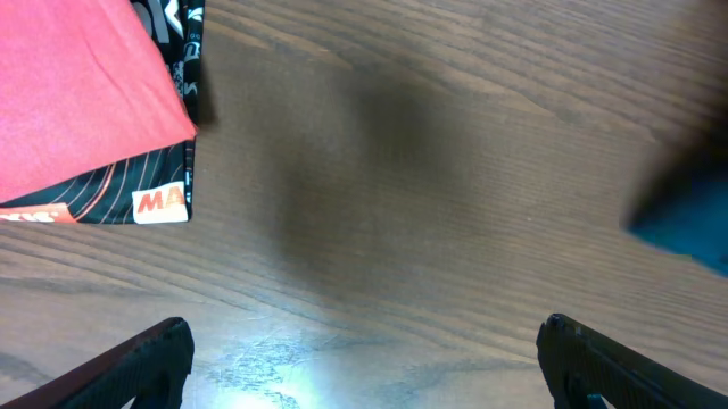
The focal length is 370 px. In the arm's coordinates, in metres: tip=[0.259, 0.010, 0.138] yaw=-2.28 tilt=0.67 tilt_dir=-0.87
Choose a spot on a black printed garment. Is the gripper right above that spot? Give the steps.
Black printed garment: at (138, 194)
Spot straight below the gripper: (335, 302)
Offset right in the picture: about -0.126 m
Offset up in the picture: about 0.065 m
Picture right, in the arm's axes = (cos(yaw), sin(yaw)) = (cos(-2.28), sin(-2.28)) = (-0.651, -0.759)
Picture up, in the arm's axes = (-sin(yaw), cos(yaw)) = (0.759, -0.651)
Move = offset right * picture right + offset up * picture up = -0.126 * (-0.651, -0.759) + 0.065 * (0.759, -0.651) = (0.131, 0.053) m
Goal = tip + move = (0.259, 0.010) + (0.131, 0.053) = (0.390, 0.063) m
Length of the move = sqrt(0.131^2 + 0.053^2) = 0.141 m
Lined up (within 0.02 m)? 0.141 >= 0.02, so no
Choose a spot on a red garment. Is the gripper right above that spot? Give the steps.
Red garment: at (79, 92)
Spot straight below the gripper: (335, 302)
Offset right in the picture: about -0.135 m
Offset up in the picture: about 0.105 m
Picture right, in the arm's axes = (cos(yaw), sin(yaw)) = (cos(-2.28), sin(-2.28)) = (-0.651, -0.759)
Picture up, in the arm's axes = (-sin(yaw), cos(yaw)) = (0.759, -0.651)
Move = offset right * picture right + offset up * picture up = -0.135 * (-0.651, -0.759) + 0.105 * (0.759, -0.651) = (0.168, 0.034) m
Goal = tip + move = (0.259, 0.010) + (0.168, 0.034) = (0.427, 0.044) m
Length of the move = sqrt(0.168^2 + 0.034^2) = 0.171 m
Lined up (within 0.02 m)? 0.171 >= 0.02, so no
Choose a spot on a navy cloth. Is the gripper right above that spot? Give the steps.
Navy cloth: at (683, 216)
Spot straight below the gripper: (335, 302)
Offset right in the picture: about 0.262 m
Offset up in the picture: about 0.064 m
Picture right, in the arm's axes = (cos(yaw), sin(yaw)) = (cos(-2.28), sin(-2.28)) = (-0.651, -0.759)
Picture up, in the arm's axes = (-sin(yaw), cos(yaw)) = (0.759, -0.651)
Move = offset right * picture right + offset up * picture up = 0.262 * (-0.651, -0.759) + 0.064 * (0.759, -0.651) = (-0.122, -0.241) m
Goal = tip + move = (0.259, 0.010) + (-0.122, -0.241) = (0.137, -0.231) m
Length of the move = sqrt((-0.122)^2 + (-0.241)^2) = 0.270 m
Lined up (within 0.02 m)? 0.270 >= 0.02, so no
